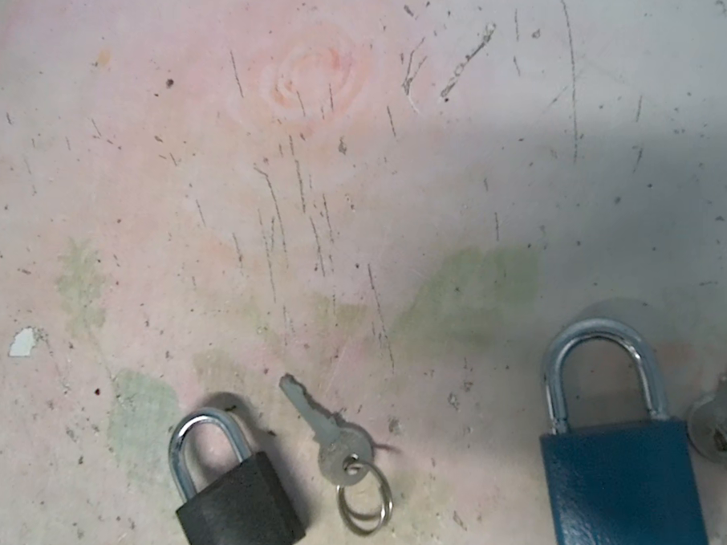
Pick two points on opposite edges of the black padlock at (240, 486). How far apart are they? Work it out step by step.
True size ≈ 3.3 cm
Opposite edges: (178, 518), (275, 469)
Apparent size = √((275 − 178)² + (518 − 469)²) = 109 px
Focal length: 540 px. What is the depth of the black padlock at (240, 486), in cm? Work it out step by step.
Depth = focal length × true size / apparent size = 540 × 3.3 / 109 = 16.3 cm
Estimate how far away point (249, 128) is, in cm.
19.4
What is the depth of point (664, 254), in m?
0.16
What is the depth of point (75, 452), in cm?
19.4
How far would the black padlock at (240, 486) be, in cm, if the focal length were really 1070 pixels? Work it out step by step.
Depth = focal length × true size / apparent size = 1070 × 3.3 / 109 = 32.4 cm
